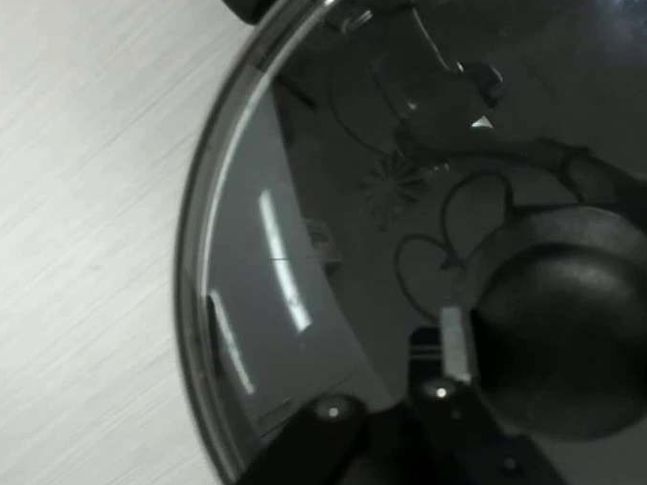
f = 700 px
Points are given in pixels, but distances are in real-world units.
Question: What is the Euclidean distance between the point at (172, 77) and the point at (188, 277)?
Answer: 16.8 cm

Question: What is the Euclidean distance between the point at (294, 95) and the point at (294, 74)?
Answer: 0.7 cm

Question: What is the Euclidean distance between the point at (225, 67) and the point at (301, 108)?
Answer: 14.5 cm

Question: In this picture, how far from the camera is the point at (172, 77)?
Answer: 37.4 cm

